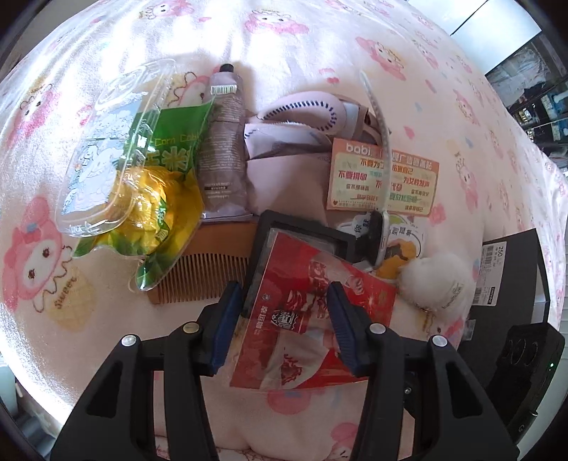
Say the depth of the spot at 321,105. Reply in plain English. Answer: The distance from the camera to the spot at 321,105 comes out to 127 millimetres.
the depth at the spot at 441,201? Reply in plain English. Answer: The camera sees the spot at 441,201 at a depth of 189 millimetres.
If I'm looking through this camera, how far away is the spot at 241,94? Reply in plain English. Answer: The spot at 241,94 appears at a camera distance of 150 millimetres.
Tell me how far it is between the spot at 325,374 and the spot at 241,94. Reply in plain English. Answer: The spot at 325,374 and the spot at 241,94 sit about 213 millimetres from each other.
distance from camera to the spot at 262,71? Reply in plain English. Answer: From the lens, the spot at 262,71 is about 163 millimetres away.
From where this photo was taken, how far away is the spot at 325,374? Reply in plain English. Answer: The camera is separated from the spot at 325,374 by 115 millimetres.
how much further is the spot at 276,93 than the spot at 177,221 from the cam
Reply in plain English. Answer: Seen from the camera, the spot at 276,93 lies further off than the spot at 177,221 by about 44 millimetres.
